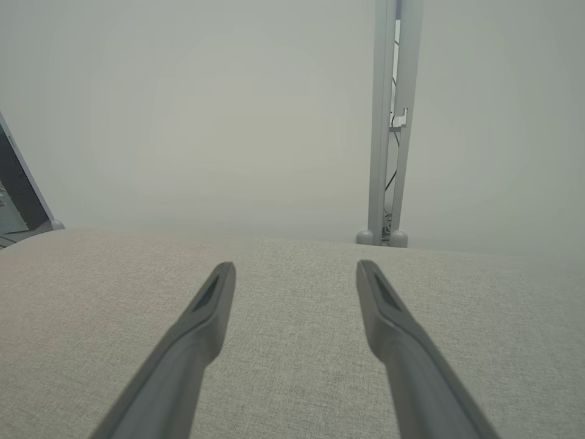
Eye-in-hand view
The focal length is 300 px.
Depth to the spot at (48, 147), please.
84.0 cm.
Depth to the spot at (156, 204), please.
83.7 cm.
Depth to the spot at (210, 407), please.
21.1 cm.
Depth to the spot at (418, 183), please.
64.1 cm.
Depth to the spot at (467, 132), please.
57.1 cm.
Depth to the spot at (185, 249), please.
44.7 cm.
